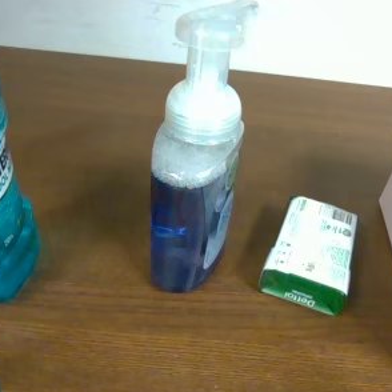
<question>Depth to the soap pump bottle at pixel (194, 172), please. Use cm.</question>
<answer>23.4 centimetres.</answer>
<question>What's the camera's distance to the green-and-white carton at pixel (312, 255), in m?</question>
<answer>0.301 metres.</answer>
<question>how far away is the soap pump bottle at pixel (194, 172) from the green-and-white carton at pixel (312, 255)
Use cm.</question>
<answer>11.4 centimetres.</answer>
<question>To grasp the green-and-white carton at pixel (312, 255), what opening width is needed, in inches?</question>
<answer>2.2 inches.</answer>
